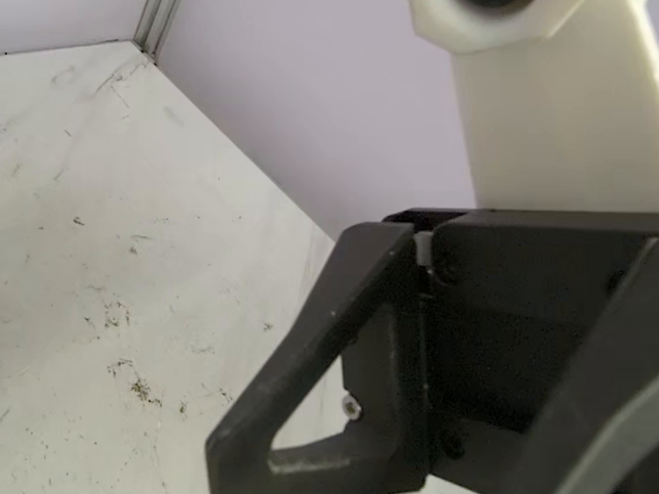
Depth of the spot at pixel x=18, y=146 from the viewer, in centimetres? About 53.3 centimetres
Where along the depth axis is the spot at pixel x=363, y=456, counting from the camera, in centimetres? About 14.7 centimetres
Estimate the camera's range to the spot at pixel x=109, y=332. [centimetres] About 45.8 centimetres
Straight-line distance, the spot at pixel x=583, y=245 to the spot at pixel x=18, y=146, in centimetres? About 53.9 centimetres
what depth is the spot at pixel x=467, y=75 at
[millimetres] About 146 millimetres
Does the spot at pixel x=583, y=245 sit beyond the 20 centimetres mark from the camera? Nope
